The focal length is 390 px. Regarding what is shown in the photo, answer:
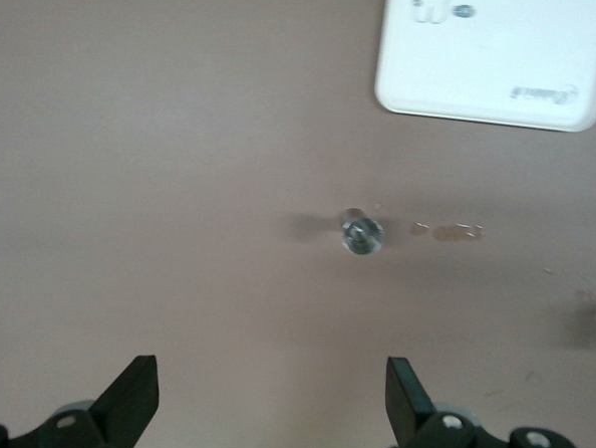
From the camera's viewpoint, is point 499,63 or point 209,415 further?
point 209,415

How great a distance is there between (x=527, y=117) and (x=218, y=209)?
0.464 meters

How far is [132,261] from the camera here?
60.6 centimetres

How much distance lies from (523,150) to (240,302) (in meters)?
0.478

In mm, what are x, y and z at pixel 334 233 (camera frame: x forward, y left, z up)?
(590, -55, -15)

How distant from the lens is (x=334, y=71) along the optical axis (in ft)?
1.801

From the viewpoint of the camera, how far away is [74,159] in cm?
58.1

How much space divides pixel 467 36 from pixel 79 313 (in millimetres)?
717

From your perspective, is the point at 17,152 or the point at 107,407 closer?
the point at 107,407

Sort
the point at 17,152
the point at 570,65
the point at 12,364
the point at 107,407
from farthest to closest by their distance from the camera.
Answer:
the point at 12,364 > the point at 17,152 > the point at 570,65 > the point at 107,407

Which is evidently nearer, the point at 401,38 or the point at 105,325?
the point at 401,38

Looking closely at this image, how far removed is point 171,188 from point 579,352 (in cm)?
68.9

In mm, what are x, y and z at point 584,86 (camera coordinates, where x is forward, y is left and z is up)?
(540, -397, 189)

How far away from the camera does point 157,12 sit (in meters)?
0.542

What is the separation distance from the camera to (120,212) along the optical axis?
593 mm

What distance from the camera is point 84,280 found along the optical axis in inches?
24.16

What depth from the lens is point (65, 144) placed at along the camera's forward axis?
577 millimetres

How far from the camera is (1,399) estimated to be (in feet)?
2.152

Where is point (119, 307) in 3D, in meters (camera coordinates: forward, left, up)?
(0.620, 0.287, -0.135)

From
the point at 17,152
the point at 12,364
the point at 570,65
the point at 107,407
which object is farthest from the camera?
the point at 12,364

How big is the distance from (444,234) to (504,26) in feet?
0.966

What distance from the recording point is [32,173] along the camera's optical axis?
58.6 cm

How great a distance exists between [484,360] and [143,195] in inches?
23.40
